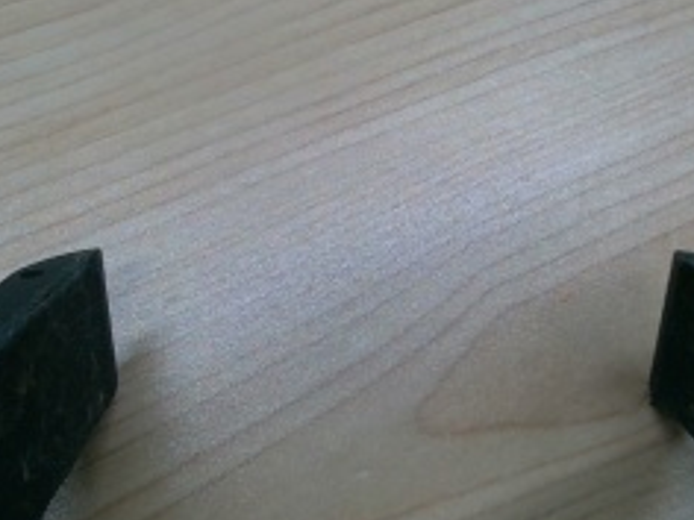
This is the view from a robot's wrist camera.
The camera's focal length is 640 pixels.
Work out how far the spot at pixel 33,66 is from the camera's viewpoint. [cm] Roughly 12.9 centimetres.
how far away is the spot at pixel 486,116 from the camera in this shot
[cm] Roughly 12.8 centimetres.
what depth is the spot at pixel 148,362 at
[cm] Roughly 10.3 centimetres.
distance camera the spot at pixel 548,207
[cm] Roughly 11.9 centimetres.
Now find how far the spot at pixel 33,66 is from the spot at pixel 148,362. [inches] Roughly 2.8 inches.
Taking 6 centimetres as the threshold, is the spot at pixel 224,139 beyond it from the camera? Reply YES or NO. YES.
